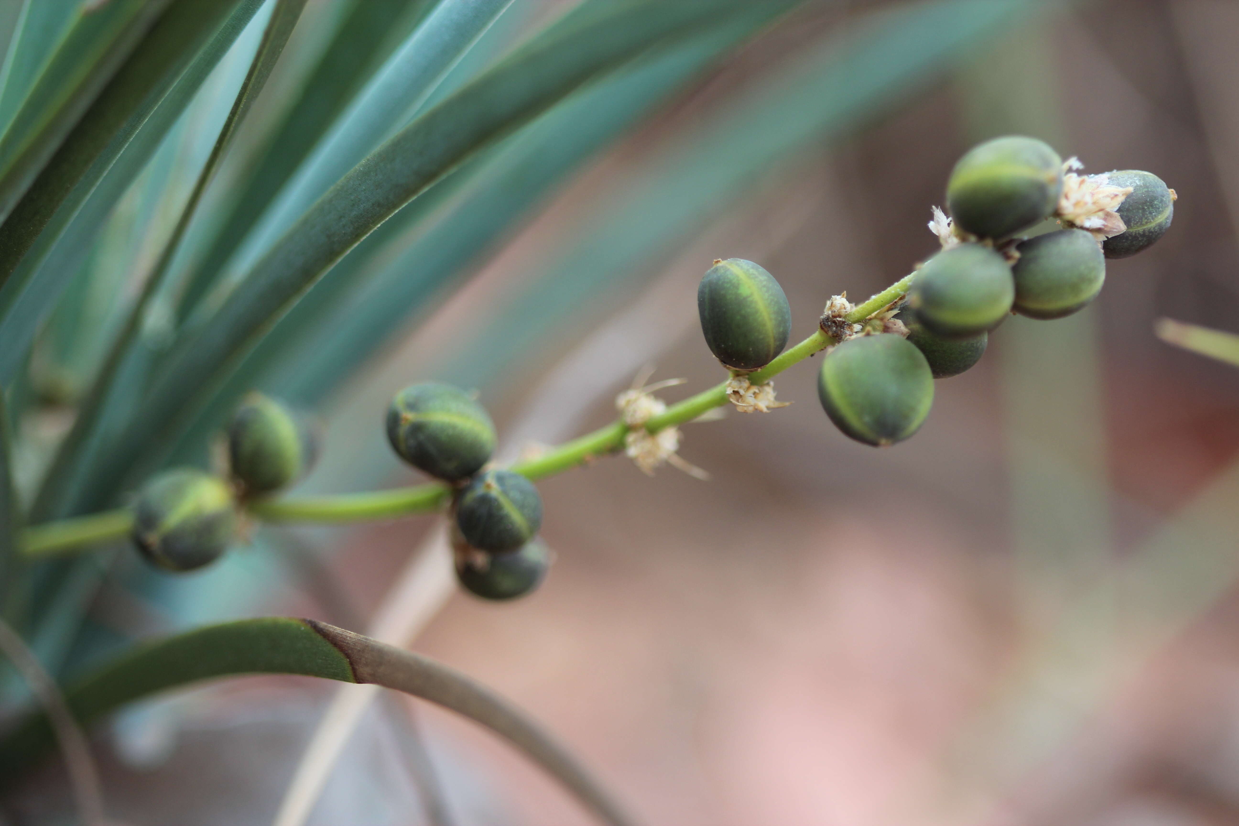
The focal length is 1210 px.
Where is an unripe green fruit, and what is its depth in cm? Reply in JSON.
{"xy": [1005, 186], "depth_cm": 7.6}
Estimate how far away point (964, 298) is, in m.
0.075
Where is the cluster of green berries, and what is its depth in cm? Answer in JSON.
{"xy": [943, 289], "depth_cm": 7.6}
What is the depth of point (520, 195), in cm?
13.6
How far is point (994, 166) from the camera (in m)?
0.076
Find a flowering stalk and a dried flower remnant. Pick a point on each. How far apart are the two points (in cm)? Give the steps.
Flowering stalk: pixel (437, 492), depth ~ 9.8 cm
Dried flower remnant: pixel (647, 441), depth ~ 9.3 cm
Gap in the image plane ~ 1.7 cm
Depth gap = 9.8 - 9.3 = 0.5 cm
Straight-line distance = sqrt(gap in the image plane**2 + depth gap**2) = sqrt(1.7**2 + 0.5**2) = 1.8 cm
